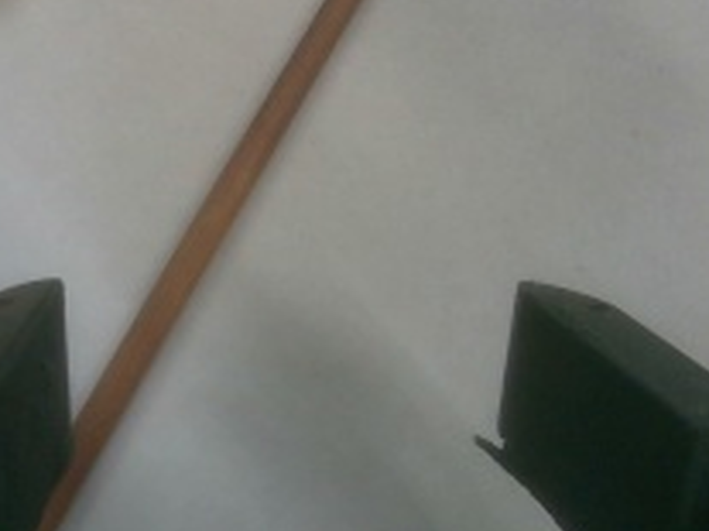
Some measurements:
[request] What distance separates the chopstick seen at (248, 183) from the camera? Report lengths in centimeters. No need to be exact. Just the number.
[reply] 14
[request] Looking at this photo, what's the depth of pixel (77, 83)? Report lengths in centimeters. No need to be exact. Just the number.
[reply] 14
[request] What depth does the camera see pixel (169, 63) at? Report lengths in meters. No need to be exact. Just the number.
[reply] 0.14
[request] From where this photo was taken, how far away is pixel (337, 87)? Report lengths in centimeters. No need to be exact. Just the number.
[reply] 15
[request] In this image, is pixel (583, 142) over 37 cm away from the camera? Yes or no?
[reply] No
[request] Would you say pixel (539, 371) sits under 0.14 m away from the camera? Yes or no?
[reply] Yes
